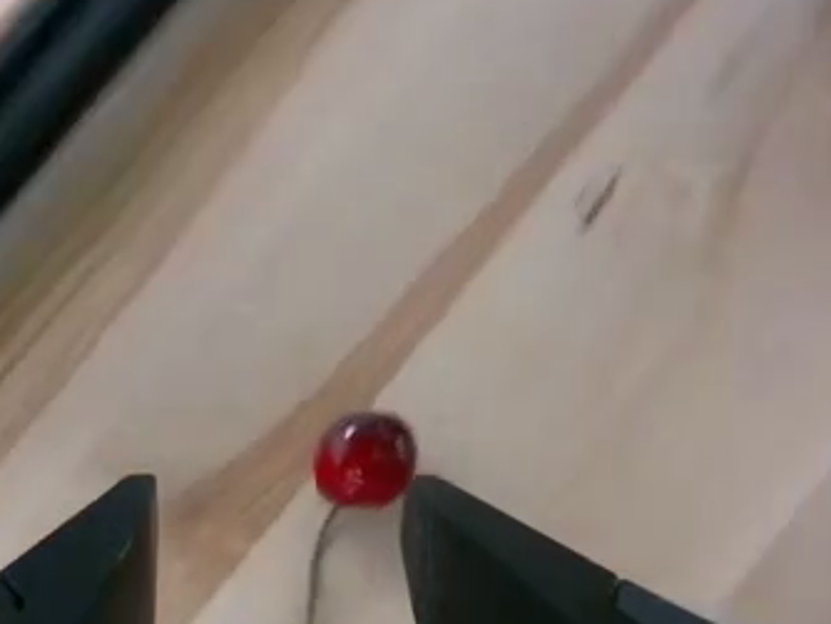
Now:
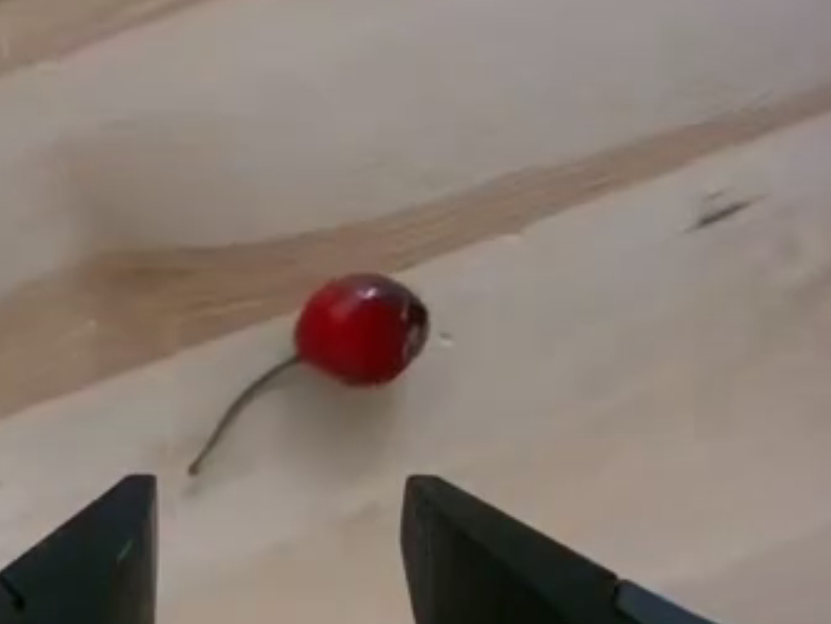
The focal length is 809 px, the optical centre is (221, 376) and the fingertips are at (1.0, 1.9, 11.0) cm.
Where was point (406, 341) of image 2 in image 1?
[399, 450]
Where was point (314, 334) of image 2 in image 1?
[331, 482]
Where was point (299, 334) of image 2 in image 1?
[321, 488]
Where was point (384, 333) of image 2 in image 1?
[379, 453]
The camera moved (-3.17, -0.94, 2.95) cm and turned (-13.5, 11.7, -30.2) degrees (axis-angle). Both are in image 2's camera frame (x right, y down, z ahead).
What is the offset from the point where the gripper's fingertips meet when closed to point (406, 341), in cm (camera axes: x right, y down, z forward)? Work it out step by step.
Same point in image 1: (399, 450)
Lens distortion: small
With the camera's turn undone = (399, 450) rotated by (13.5, -11.7, 30.2) degrees = (227, 303)
Parallax in x = 227 - 406 = -179 px
Pixels from centre = 227 - 221 = 6 px
Depth = (focal length * move right - pixels from centre * move ahead) / parallax = (809 * (-3.17) - 6 * 2.95) / (-179) = (-2564.53 - 17.7) / (-179) = -2582.23 / (-179) = 14.4 cm
Right of the camera = (x - centre x) * depth / focal length = (406 - 221) * 14.4 / 809 = 3.3 cm
Down from the camera = (y - centre y) * depth / focal length = (341 - 376) * 14.4 / 809 = -0.6 cm
Offset = (right, down, depth) - fingertips = (3.3, -0.6, 14.4) - (1.0, 1.9, 11.0) = (2.3, -2.5, 3.4) cm
Is that point where the fingertips would close? no
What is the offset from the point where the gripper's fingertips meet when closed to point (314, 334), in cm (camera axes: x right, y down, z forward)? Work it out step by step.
Same point in image 1: (331, 482)
Lens distortion: small
With the camera's turn undone = (331, 482) rotated by (13.5, -11.7, 30.2) degrees = (153, 296)
Parallax in x = 153 - 314 = -161 px
Pixels from centre = 153 - 221 = -68 px
Depth = (focal length * move right - pixels from centre * move ahead) / parallax = (809 * (-3.17) - (-68) * 2.95) / (-161) = (-2564.53 - (-200.6)) / (-161) = -2363.93 / (-161) = 14.7 cm
Right of the camera = (x - centre x) * depth / focal length = (314 - 221) * 14.7 / 809 = 1.7 cm
Down from the camera = (y - centre y) * depth / focal length = (334 - 376) * 14.7 / 809 = -0.8 cm
Offset = (right, down, depth) - fingertips = (1.7, -0.8, 14.7) - (1.0, 1.9, 11.0) = (0.7, -2.7, 3.7) cm
Is that point where the fingertips would close? no
